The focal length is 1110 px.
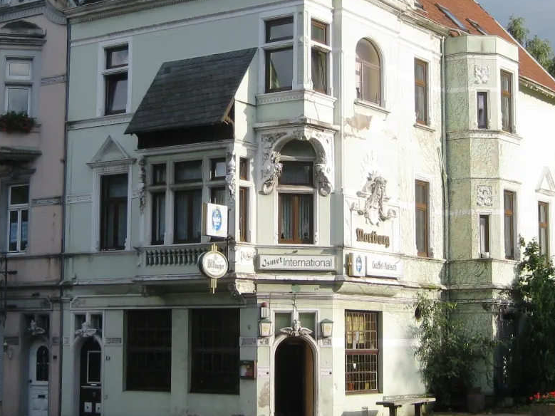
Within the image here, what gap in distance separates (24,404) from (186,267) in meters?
8.26

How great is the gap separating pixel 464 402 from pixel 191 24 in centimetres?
1349

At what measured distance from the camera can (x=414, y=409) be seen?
30.5 metres

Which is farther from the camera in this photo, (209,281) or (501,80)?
(501,80)

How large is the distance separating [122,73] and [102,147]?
2285mm

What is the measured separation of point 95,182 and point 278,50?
6.88 m

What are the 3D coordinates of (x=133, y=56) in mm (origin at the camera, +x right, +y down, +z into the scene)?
(-4120, -4337, 31760)

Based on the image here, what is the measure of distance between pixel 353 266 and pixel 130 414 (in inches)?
294

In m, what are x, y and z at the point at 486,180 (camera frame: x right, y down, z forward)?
(6.37, -0.84, 33.97)

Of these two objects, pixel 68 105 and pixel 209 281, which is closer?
pixel 209 281

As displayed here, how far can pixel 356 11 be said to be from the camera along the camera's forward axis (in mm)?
30060

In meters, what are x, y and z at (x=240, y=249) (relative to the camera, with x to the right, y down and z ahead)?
(-0.92, 1.04, 27.82)

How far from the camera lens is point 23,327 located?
33341 millimetres

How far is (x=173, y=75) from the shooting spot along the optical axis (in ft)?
99.4

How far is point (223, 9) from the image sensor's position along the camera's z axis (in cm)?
2996

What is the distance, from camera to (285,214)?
29.0 metres

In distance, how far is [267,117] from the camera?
94.2 ft

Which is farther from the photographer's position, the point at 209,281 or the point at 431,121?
the point at 431,121

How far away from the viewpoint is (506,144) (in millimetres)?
34819

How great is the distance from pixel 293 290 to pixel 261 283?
86 cm

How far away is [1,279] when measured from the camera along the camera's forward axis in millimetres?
33708
